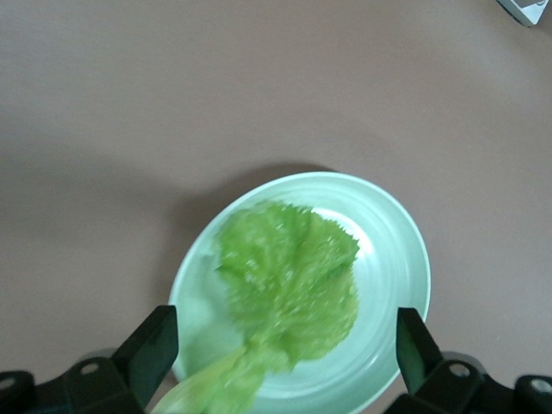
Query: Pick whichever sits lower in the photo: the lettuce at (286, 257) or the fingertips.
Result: the fingertips
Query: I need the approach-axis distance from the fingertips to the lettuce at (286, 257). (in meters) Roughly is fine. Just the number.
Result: 0.10
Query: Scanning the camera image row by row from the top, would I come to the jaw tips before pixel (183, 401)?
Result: yes
